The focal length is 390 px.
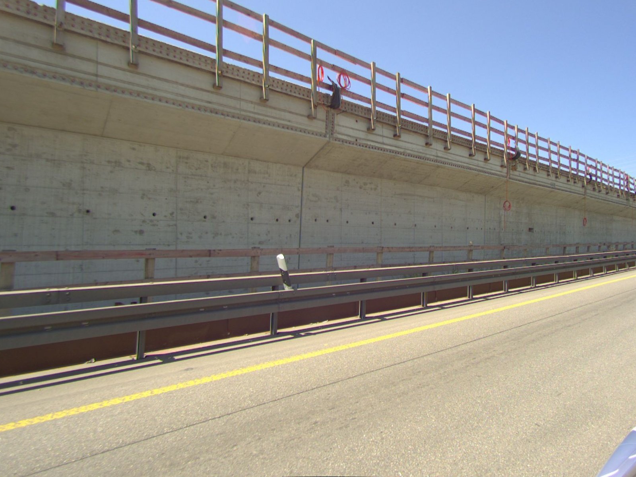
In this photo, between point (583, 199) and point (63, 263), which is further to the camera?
point (583, 199)

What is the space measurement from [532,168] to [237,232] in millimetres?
14496

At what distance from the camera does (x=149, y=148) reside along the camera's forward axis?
8.36m

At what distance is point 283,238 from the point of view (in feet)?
34.4

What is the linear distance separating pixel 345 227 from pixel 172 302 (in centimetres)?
535

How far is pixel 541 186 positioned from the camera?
18.6 m

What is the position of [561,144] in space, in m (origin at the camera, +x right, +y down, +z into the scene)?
(12.36, -4.57, 19.58)

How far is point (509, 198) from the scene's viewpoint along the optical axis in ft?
60.5

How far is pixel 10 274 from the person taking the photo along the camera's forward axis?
22.9 feet

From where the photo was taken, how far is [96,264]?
779 cm

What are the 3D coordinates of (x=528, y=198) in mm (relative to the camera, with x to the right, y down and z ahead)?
(10634, -1941, 19607)

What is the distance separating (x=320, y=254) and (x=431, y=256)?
3574 millimetres

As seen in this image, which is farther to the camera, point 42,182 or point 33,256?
point 42,182

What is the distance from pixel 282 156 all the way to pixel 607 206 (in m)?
26.9

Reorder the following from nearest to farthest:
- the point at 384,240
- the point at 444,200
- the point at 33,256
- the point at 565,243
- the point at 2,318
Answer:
the point at 33,256, the point at 2,318, the point at 384,240, the point at 444,200, the point at 565,243

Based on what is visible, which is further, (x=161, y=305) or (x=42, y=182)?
(x=161, y=305)

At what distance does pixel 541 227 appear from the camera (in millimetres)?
20862

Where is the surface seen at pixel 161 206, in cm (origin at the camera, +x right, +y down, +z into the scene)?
(-335, -67, 857)

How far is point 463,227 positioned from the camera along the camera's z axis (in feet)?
52.1

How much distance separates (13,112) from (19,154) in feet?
2.25

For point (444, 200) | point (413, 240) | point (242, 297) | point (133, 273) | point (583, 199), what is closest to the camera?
point (133, 273)

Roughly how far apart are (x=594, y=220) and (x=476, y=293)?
819 inches

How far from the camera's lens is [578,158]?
69.5ft
